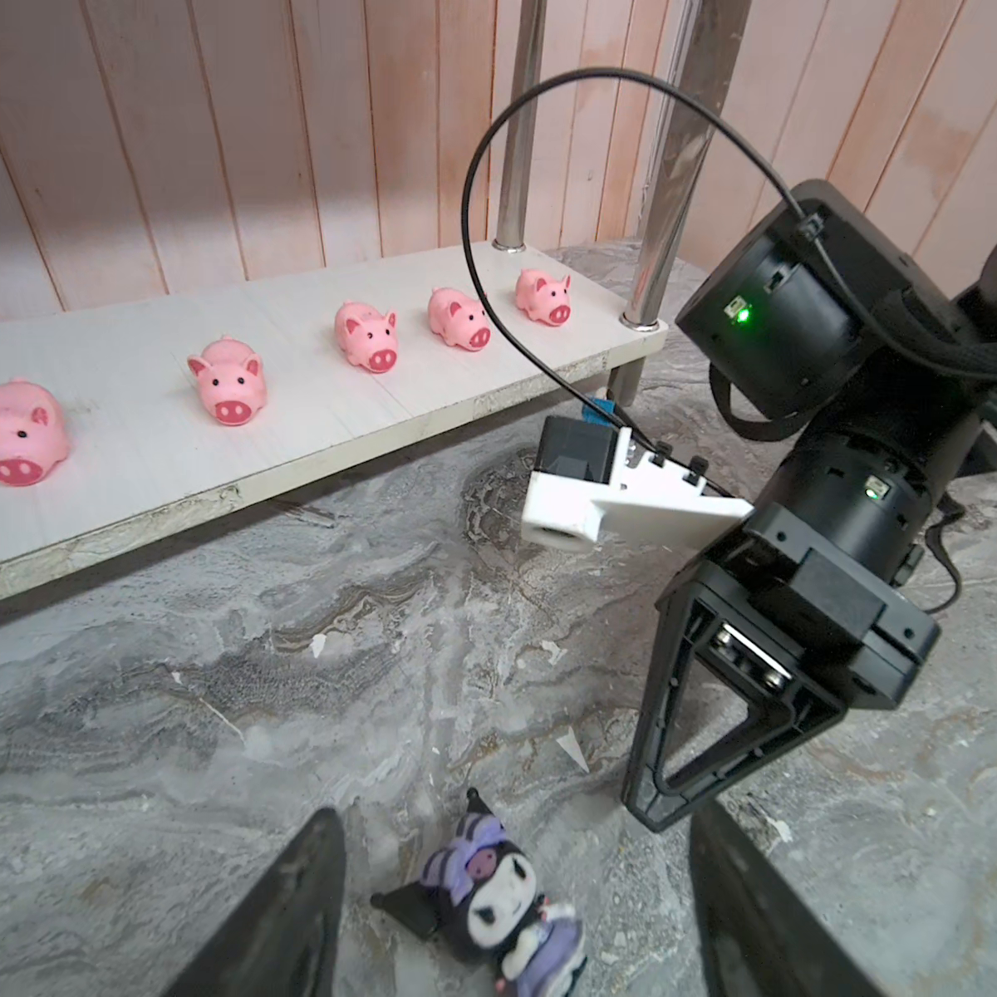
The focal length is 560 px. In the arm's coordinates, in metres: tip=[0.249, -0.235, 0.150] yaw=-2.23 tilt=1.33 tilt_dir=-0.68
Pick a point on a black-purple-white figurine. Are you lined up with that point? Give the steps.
Black-purple-white figurine: at (474, 898)
Going straight down, the gripper lands: below the picture
Error right in the picture ≈ -0.004 m
Error up in the picture ≈ 0.021 m
Picture right, in the arm's axes = (cos(yaw), sin(yaw)) = (cos(-2.23), sin(-2.23)) = (-0.612, -0.790)
Picture up, in the arm's axes = (-sin(yaw), cos(yaw)) = (0.790, -0.612)
Move = error right * picture right + error up * picture up = -0.004 * (-0.612, -0.790) + 0.021 * (0.790, -0.612) = (0.019, -0.010) m
Target = tip + move = (0.249, -0.235) + (0.019, -0.010) = (0.268, -0.245) m
Distance to move = sqrt(0.019^2 + (-0.010)^2) = 0.021 m
Lined up (within 0.02 m)? 0.021 >= 0.02, so no
